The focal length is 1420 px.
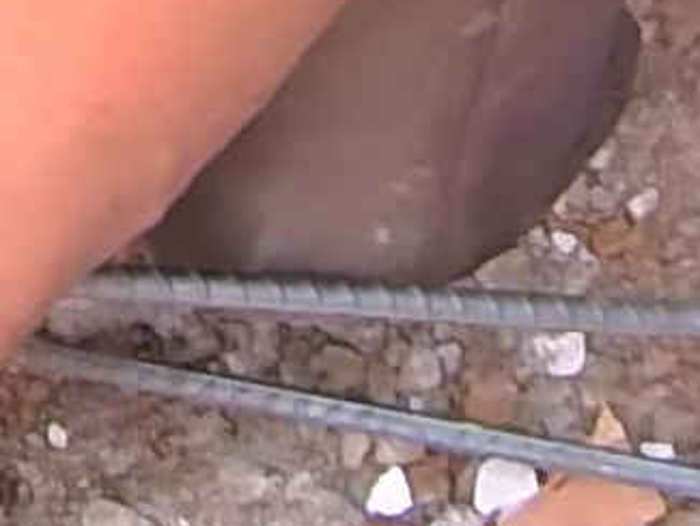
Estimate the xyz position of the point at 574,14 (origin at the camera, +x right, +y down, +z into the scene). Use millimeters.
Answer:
(60, -67, 378)

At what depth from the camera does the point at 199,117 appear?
275mm

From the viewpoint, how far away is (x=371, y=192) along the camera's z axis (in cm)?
38.2

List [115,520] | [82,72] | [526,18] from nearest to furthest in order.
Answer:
[82,72]
[526,18]
[115,520]

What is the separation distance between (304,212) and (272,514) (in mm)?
123

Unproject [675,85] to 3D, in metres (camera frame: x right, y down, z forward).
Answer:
(0.118, -0.065, 0.510)

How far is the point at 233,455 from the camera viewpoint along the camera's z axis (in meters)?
0.472

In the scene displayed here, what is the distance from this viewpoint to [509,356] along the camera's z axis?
48.5 centimetres

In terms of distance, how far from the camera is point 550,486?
470 millimetres

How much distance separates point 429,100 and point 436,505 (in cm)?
15.6

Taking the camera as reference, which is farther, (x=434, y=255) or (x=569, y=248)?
(x=569, y=248)

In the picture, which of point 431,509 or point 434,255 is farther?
point 431,509

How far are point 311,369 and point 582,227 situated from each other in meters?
0.107

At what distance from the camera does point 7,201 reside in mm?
286

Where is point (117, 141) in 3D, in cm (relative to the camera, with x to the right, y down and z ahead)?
(-4.5, -2.4, 27.8)

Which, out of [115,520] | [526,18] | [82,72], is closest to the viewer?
[82,72]

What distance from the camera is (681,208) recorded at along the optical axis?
502mm

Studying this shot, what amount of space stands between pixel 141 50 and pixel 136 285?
5.11 inches

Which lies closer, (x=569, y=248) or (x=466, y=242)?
(x=466, y=242)

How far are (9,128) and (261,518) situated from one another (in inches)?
8.68

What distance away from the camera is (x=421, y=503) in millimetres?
466

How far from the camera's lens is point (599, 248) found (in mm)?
494

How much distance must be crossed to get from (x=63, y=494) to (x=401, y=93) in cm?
18.0
